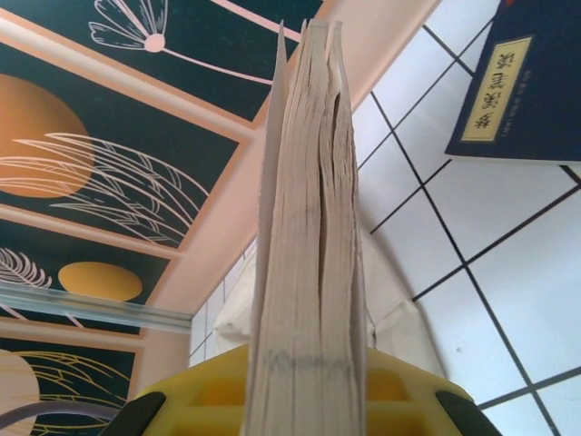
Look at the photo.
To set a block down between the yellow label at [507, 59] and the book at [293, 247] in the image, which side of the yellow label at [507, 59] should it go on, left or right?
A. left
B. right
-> A. left
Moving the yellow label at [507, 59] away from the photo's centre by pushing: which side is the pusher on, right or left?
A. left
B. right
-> A. left
